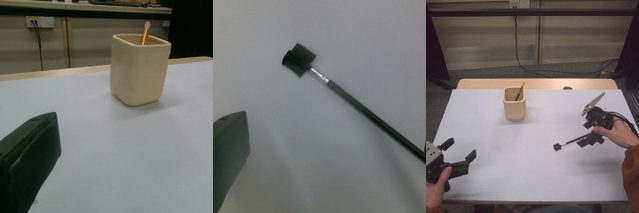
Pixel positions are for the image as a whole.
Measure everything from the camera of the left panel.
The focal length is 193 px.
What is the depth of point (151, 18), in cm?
128.6
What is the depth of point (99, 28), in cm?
152.2
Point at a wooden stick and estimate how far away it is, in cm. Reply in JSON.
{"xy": [145, 31], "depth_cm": 36.0}
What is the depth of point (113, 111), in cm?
32.7
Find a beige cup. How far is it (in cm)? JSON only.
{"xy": [139, 70], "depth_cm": 30.4}
